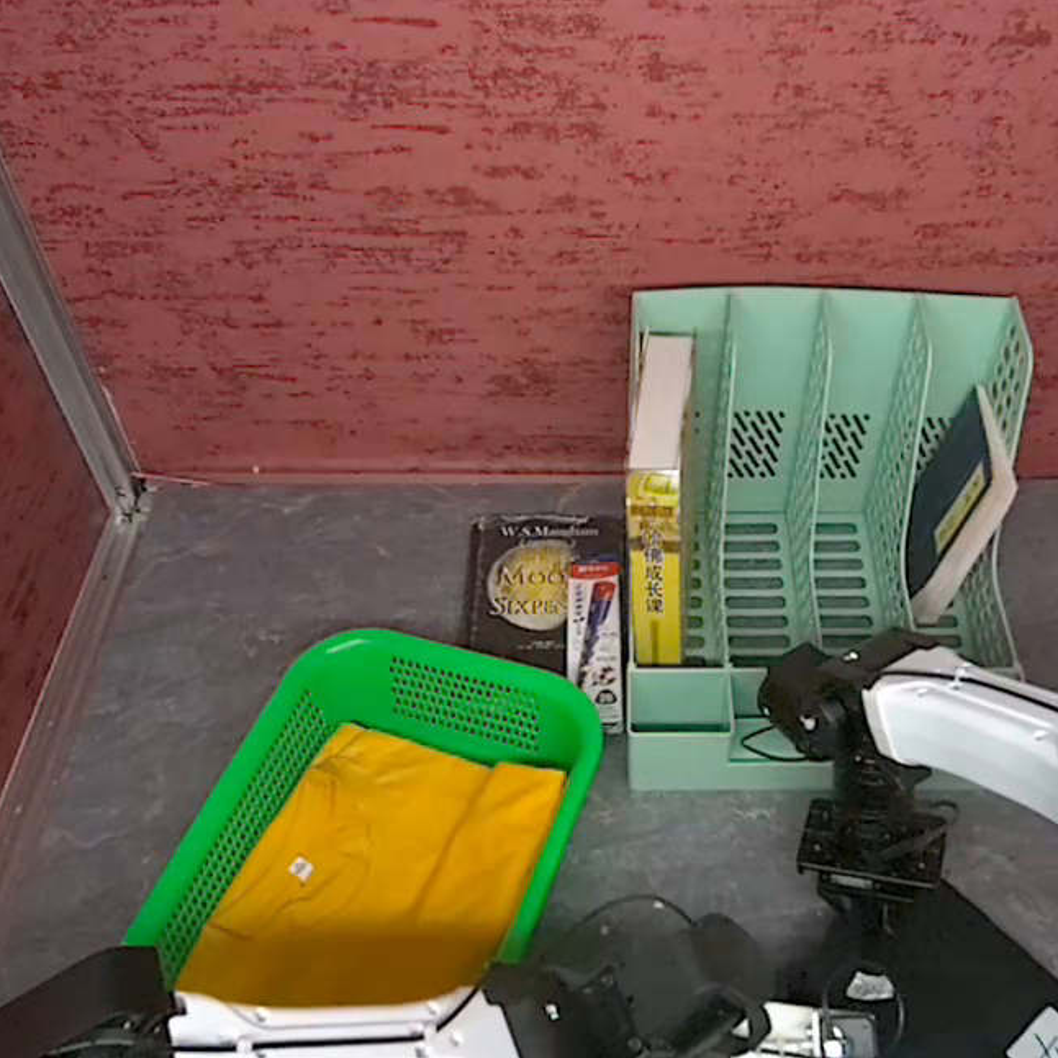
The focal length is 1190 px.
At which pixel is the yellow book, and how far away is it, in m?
(655, 465), 0.864 m
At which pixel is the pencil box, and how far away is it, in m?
(595, 592), 1.093 m
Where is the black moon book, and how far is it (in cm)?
(519, 560), 114.0 cm
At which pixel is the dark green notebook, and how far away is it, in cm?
(963, 487), 102.7 cm
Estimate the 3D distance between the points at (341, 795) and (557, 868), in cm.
20.9
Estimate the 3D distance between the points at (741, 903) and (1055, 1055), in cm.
25.0
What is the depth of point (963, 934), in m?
0.91
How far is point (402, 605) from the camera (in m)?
1.13
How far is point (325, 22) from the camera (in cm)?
89.4
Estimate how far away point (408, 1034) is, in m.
0.54
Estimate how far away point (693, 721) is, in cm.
102.5
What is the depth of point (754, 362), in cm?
105.7
